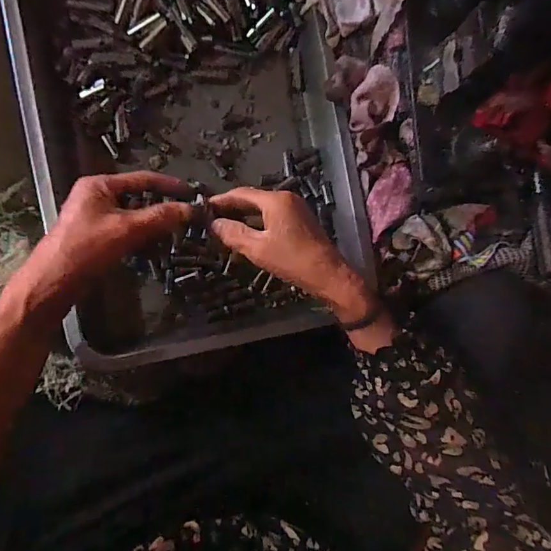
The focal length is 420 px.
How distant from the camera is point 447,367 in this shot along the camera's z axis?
330mm

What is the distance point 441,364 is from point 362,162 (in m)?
0.207

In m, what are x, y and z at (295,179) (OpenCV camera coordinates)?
(0.022, -0.099, 0.433)

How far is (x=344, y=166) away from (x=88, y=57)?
0.258m

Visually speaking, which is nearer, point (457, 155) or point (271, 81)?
point (457, 155)

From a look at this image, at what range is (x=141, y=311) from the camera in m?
0.410

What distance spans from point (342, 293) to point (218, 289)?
154 mm

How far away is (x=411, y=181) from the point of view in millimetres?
402

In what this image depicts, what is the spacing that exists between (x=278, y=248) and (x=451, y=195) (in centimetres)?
20.1

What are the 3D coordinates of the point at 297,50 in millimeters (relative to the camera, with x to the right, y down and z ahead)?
(24, -236, 444)

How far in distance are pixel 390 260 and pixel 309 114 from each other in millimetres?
180

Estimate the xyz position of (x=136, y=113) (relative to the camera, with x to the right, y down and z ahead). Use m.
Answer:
(-0.133, -0.157, 0.419)

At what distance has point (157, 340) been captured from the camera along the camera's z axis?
0.412 m

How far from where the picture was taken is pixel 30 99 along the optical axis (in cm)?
37.3

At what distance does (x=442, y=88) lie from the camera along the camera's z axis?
37.1 centimetres

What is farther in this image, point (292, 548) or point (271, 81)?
point (271, 81)

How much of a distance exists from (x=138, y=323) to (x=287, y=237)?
0.607ft

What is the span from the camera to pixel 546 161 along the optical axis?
1.302 feet

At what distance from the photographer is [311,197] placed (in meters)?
0.436

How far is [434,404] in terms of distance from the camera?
31.7 cm
